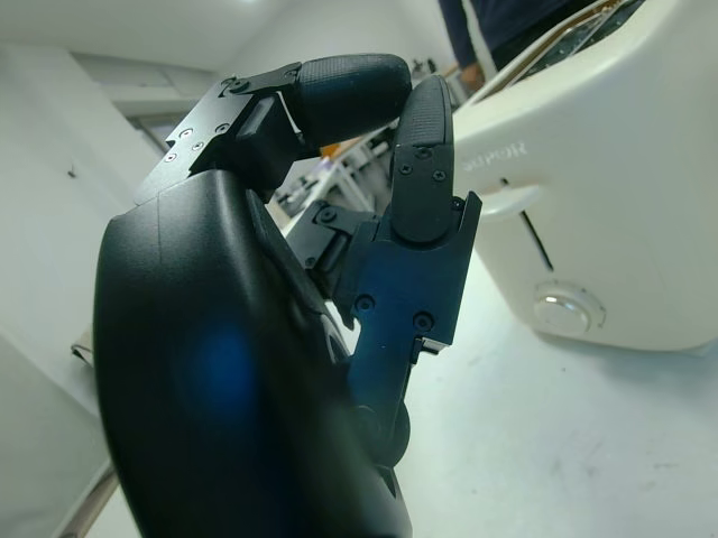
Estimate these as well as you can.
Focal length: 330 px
- nearer of pixel <100, 186> and pixel <544, 90>: Pixel <544, 90>.
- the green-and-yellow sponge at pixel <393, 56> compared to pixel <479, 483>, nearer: No green-and-yellow sponge in view.
- the toaster at pixel <606, 189> depth (from camera): 15.0 cm.
